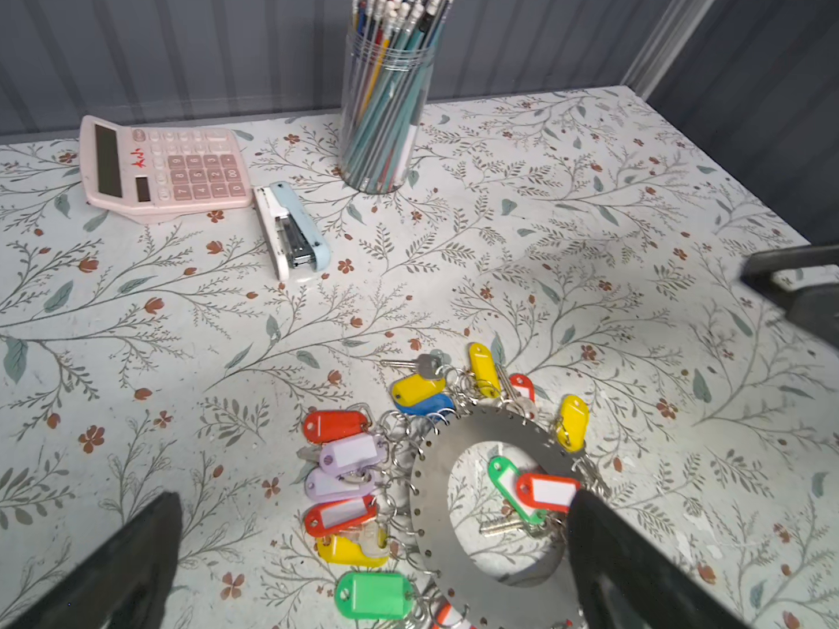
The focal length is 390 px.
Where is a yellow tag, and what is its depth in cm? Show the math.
Pixel: (570, 430)
Edge pixels: (566, 450), (576, 396)
Size in the image = sqrt((576 - 566)^2 + (450 - 396)^2) = 55 px
Real size ≈ 4.6 cm
Depth = focal length * real size / size in the image = 390 * 4.6 / 55 = 32.6 cm
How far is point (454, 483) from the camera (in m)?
0.288
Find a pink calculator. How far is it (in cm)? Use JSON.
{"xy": [161, 172], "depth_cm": 38.5}
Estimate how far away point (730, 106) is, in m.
0.604
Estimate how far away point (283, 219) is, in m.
0.376
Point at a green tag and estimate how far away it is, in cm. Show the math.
Pixel: (369, 596)
Edge pixels: (335, 595), (408, 595)
Size in the image = 408 - 335 = 73 px
Real size ≈ 4.6 cm
Depth = focal length * real size / size in the image = 390 * 4.6 / 73 = 24.6 cm
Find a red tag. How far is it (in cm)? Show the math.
Pixel: (327, 425)
Edge pixels: (302, 427), (365, 427)
Size in the image = 365 - 302 = 63 px
Real size ≈ 4.8 cm
Depth = focal length * real size / size in the image = 390 * 4.8 / 63 = 29.7 cm
